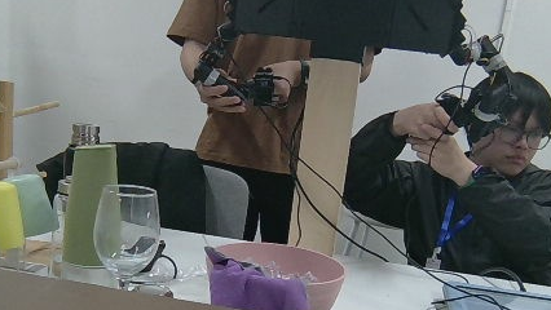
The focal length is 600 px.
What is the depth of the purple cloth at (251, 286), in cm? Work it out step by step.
Physical span: about 12.3 cm
Edge pixels: (210, 279), (306, 297)
Span in the image = sqrt((306 - 210)^2 + (297 - 279)^2) = 98 px
Distance from the camera = focal length * physical span / span in the image = 600 * 12.3 / 98 = 75.3 cm
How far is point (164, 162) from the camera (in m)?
1.421
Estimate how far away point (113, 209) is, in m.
0.679
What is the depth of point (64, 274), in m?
0.760
